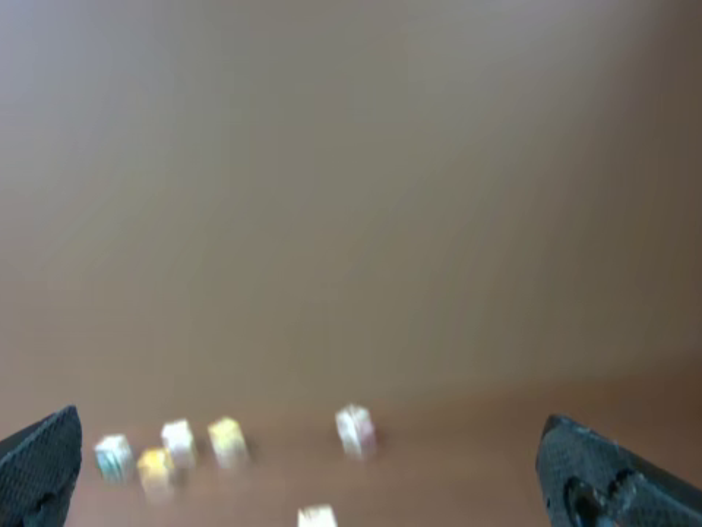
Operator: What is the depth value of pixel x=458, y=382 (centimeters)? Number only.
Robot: 65.2
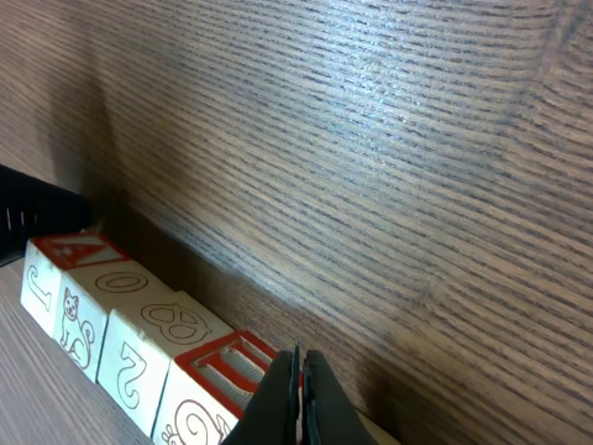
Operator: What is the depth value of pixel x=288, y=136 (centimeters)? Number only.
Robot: 12.0
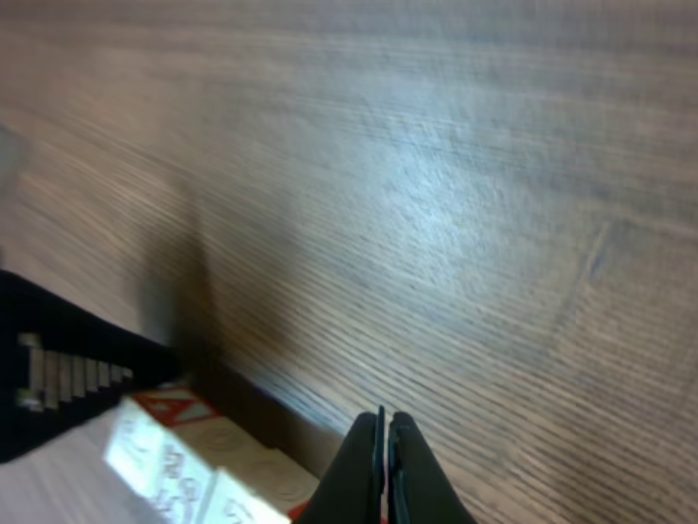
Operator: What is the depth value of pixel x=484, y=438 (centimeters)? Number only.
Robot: 14.4
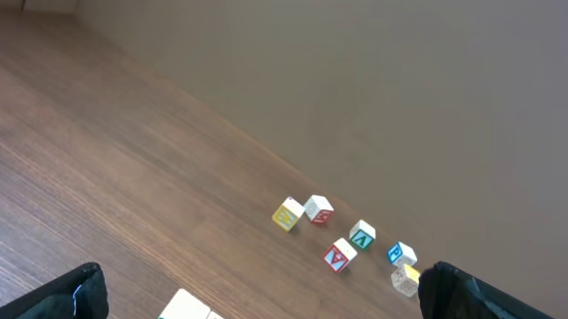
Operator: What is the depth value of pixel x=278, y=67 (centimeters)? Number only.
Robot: 58.6
